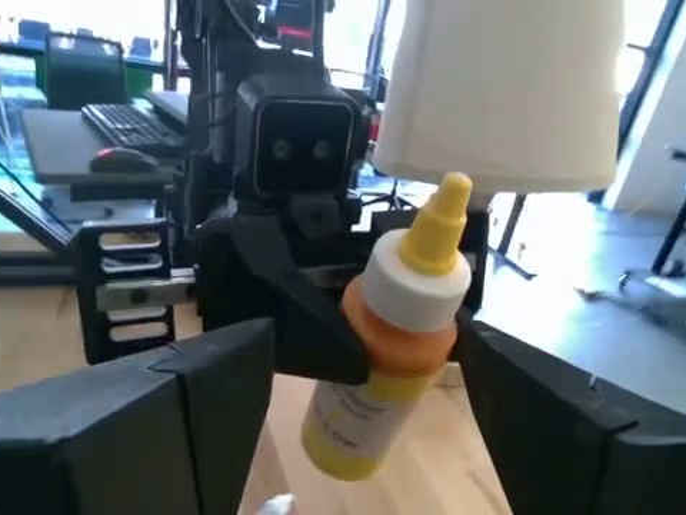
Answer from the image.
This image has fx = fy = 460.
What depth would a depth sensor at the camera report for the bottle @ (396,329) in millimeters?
around 124 mm
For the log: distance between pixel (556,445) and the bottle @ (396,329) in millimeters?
around 57 mm
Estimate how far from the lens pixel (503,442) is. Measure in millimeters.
around 87 mm
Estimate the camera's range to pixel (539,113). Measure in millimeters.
around 404 mm
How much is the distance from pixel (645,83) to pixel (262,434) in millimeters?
around 5043 mm
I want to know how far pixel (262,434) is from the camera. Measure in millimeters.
around 462 mm
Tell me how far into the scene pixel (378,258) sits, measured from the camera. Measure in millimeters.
around 122 mm
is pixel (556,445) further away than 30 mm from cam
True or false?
true
